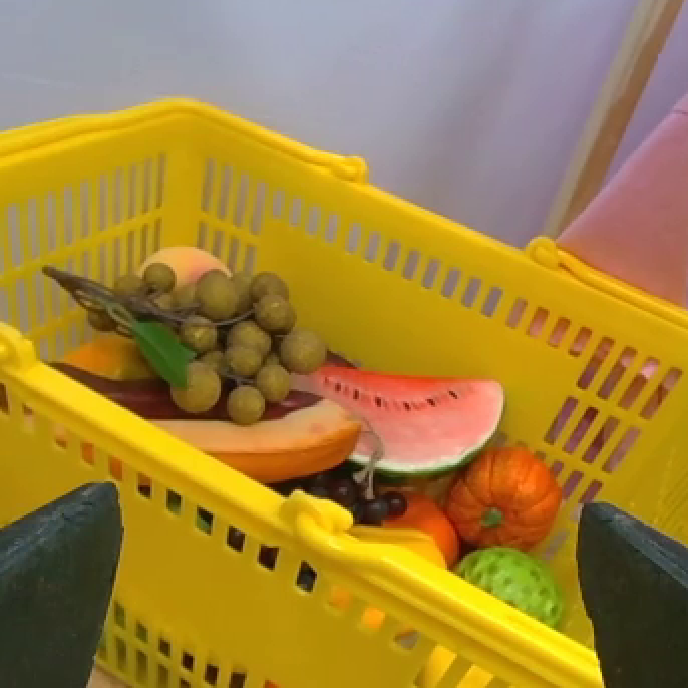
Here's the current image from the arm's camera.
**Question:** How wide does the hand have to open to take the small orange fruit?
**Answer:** ~0.080 meters

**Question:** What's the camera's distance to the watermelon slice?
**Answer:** ~0.521 meters

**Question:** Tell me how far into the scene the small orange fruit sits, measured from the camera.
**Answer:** ~0.531 meters

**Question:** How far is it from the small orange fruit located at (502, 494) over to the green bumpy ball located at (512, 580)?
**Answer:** ~0.061 meters

